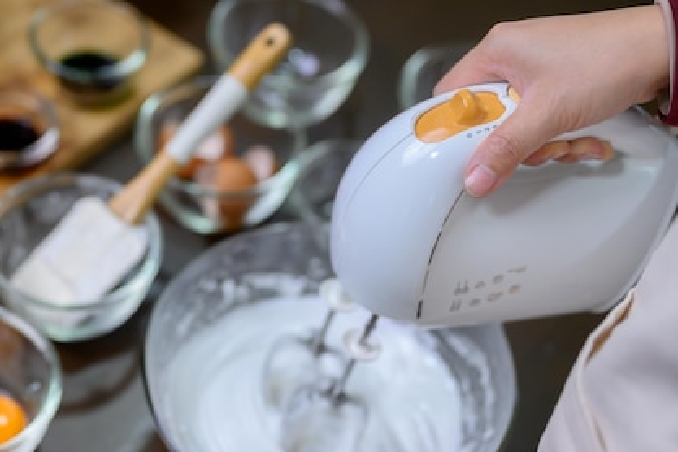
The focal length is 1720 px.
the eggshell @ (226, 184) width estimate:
0.04 m.
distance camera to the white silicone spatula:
1.06 m.
